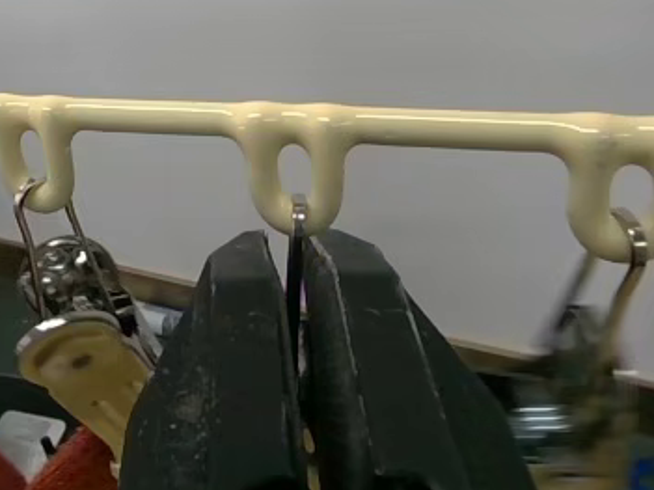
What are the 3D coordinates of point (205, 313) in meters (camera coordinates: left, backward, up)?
(0.013, -0.077, -0.007)

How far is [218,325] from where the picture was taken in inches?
2.93

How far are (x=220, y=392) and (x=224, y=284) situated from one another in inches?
0.67

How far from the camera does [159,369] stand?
7.4 centimetres

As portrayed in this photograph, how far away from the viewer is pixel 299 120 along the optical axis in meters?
0.103

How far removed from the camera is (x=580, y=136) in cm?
10.1

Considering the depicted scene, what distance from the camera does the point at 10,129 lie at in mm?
115

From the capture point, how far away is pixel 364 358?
72mm

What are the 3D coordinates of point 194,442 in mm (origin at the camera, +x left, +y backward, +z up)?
(11, -63, -17)

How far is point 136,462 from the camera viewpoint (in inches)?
2.50

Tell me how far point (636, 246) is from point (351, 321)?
0.062 metres

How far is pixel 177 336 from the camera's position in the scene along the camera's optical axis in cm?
7.7

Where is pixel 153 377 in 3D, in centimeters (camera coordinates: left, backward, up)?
(1.7, -7.3, -1.3)

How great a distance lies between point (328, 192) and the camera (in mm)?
108
